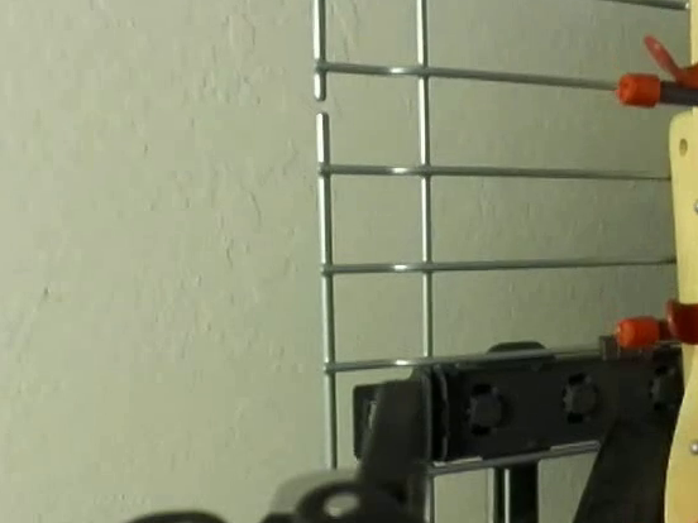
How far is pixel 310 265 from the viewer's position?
1.707 feet

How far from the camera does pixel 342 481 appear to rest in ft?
0.404

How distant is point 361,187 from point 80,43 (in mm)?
155

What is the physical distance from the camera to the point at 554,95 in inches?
21.34

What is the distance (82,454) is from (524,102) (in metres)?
0.305

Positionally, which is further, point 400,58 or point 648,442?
point 400,58

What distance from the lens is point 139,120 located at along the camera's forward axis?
490mm

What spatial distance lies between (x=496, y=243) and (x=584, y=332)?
0.083 meters

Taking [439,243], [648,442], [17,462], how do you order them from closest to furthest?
[648,442], [17,462], [439,243]

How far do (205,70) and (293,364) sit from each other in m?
0.160

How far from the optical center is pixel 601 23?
0.545 m

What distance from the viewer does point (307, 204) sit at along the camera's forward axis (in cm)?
51.8

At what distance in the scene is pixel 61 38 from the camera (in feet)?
1.563

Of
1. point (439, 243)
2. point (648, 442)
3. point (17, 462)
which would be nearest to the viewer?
point (648, 442)

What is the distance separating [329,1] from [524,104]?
0.402 ft

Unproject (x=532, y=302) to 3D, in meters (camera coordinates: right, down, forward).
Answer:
(0.112, 0.025, 0.554)

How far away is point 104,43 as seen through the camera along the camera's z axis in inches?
19.00

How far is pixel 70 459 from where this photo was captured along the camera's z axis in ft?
1.584

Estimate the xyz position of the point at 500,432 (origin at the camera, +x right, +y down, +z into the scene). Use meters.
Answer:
(0.067, 0.076, 0.404)

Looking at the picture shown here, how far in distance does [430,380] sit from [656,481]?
0.381 feet

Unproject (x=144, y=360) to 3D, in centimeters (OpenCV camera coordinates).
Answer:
(-10.2, 5.1, 49.4)

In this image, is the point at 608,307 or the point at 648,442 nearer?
the point at 648,442

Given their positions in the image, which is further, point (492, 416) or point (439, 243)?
point (439, 243)
